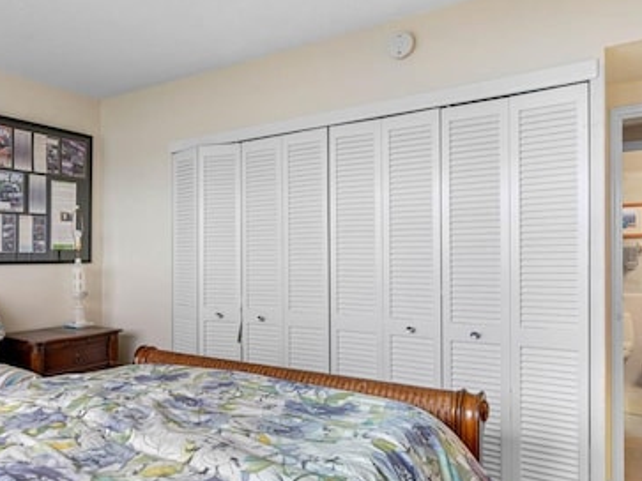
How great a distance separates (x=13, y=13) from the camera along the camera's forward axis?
2.63 meters

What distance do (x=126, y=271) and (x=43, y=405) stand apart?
2.56 meters

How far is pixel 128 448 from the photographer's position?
132cm

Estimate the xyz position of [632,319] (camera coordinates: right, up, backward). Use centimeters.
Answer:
(271, -72, -527)

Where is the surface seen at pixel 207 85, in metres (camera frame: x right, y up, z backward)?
(-0.82, 1.10, -3.74)

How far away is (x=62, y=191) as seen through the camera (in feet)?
12.4

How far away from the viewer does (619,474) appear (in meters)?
3.25

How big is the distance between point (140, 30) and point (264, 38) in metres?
0.73

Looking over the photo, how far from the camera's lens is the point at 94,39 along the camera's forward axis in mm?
3048

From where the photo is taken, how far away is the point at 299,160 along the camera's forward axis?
3.35 meters

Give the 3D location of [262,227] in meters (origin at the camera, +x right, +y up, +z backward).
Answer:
(-0.40, 0.08, -3.47)

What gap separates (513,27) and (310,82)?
1.13m

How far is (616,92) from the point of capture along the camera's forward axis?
3264 millimetres

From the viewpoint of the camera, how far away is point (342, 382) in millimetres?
2059

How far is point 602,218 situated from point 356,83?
1.45 meters

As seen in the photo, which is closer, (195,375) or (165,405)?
(165,405)

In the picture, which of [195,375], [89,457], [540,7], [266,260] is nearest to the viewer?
[89,457]

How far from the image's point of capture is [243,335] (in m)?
3.52

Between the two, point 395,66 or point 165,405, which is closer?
point 165,405

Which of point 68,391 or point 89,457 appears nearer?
point 89,457

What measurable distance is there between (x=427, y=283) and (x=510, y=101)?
99 centimetres

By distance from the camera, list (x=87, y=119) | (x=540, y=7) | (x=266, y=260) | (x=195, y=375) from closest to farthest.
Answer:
(x=195, y=375)
(x=540, y=7)
(x=266, y=260)
(x=87, y=119)

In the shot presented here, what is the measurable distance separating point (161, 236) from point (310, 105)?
1.48 metres
